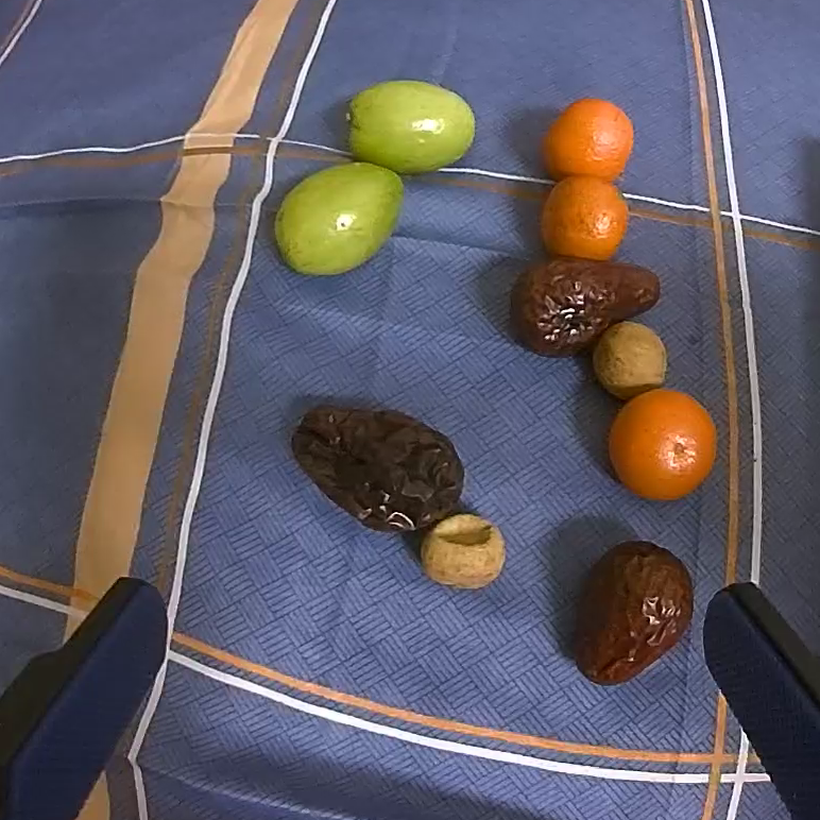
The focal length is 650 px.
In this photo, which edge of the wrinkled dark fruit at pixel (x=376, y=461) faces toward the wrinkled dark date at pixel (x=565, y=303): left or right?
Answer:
right
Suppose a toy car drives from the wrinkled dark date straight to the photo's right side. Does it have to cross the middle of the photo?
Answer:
no
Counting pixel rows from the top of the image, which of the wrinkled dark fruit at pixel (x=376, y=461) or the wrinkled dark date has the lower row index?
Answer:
the wrinkled dark date
